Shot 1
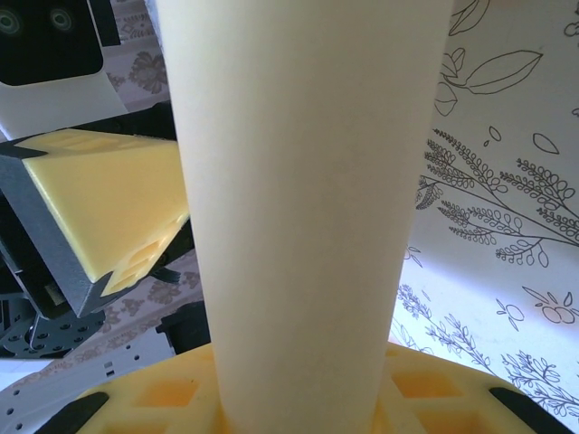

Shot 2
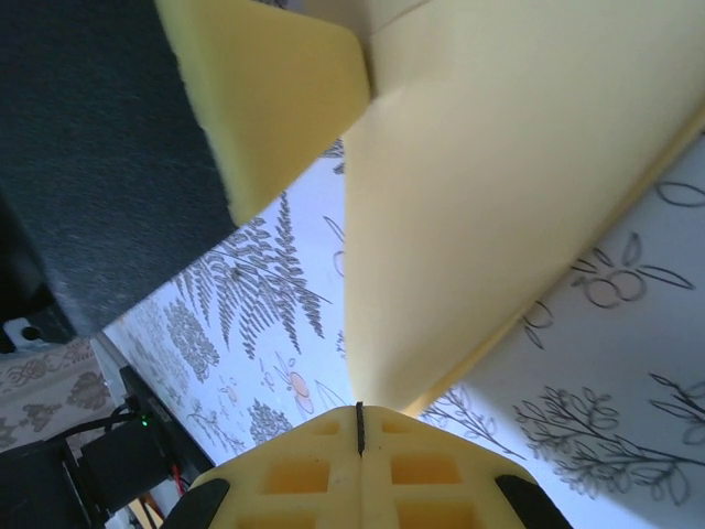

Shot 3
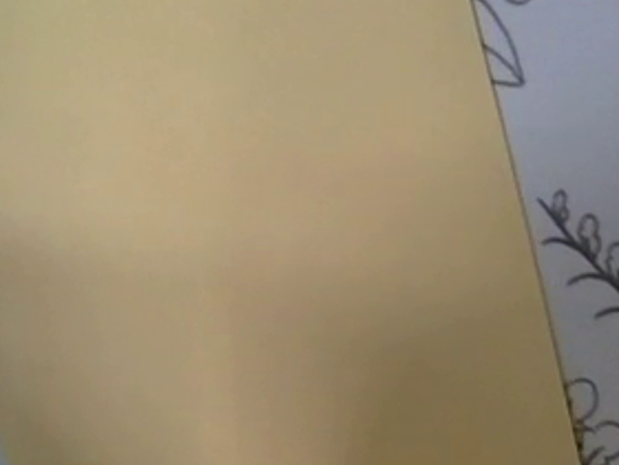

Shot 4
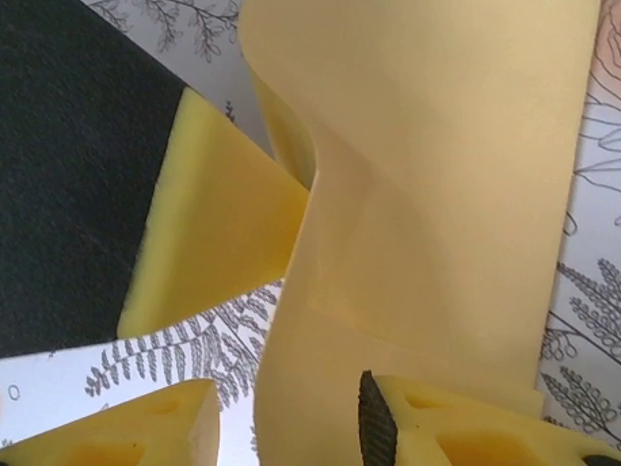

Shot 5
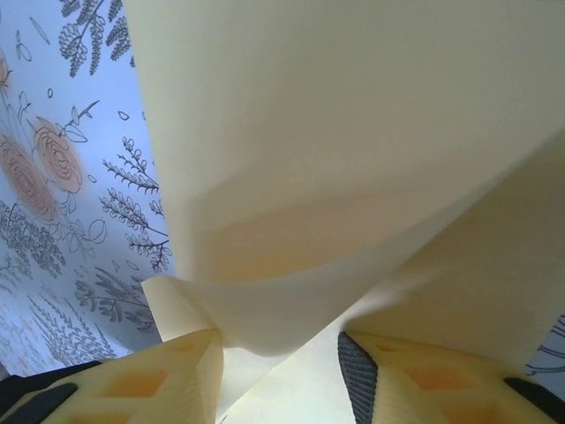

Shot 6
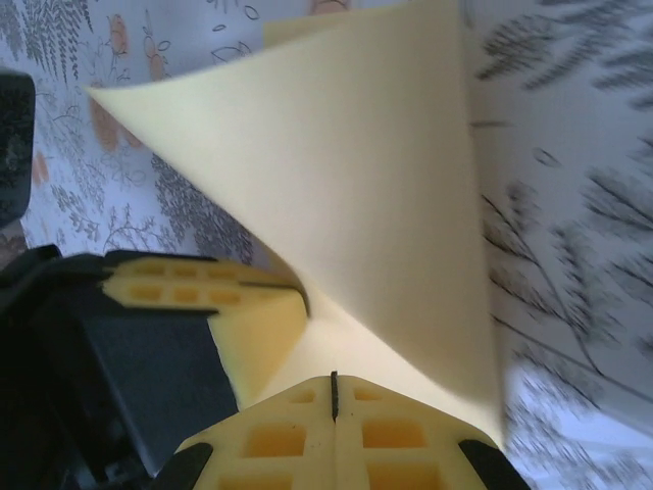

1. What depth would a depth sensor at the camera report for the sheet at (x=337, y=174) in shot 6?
approximately 4.4 inches
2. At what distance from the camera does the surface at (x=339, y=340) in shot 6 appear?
approximately 5.5 inches
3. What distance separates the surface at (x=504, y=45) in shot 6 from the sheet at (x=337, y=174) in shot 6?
approximately 2.0 inches
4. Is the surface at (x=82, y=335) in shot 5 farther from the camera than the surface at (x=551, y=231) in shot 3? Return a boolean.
true
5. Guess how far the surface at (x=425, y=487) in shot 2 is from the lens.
approximately 2.4 inches
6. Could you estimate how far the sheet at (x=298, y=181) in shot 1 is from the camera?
approximately 1.5 inches
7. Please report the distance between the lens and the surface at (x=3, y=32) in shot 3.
approximately 4.5 inches
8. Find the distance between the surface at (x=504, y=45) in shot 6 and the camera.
approximately 3.2 inches
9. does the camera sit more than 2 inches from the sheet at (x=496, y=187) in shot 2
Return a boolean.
true
